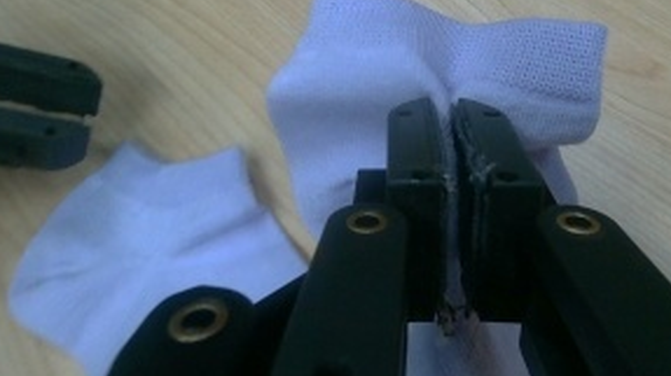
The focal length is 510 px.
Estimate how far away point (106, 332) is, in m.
0.176
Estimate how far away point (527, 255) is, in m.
0.075
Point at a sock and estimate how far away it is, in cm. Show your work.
Location: (160, 230)
Endpoints: (20, 321), (249, 188)
Size in the image = √((249 - 20)² + (321 - 188)²) = 265 px
Actual size ≈ 9.3 cm
Depth = focal length × actual size / size in the image = 510 × 9.3 / 265 = 17.9 cm
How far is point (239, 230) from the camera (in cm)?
18.3
